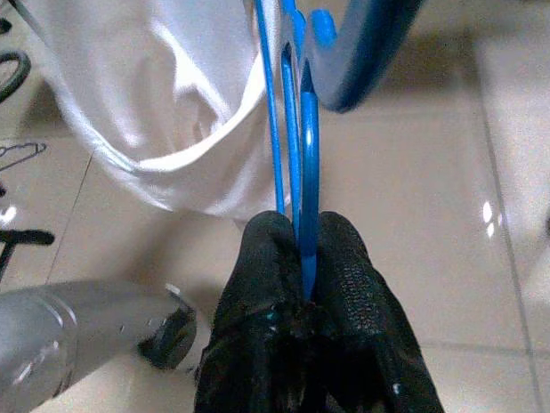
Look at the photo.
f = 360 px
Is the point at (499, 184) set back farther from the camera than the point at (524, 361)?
Yes.

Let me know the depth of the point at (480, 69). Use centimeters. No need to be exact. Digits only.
93

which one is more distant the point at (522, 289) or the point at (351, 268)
point at (522, 289)

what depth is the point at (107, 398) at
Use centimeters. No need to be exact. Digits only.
79

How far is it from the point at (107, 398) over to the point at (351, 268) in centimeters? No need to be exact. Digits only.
92

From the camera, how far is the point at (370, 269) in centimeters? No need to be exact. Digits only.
7

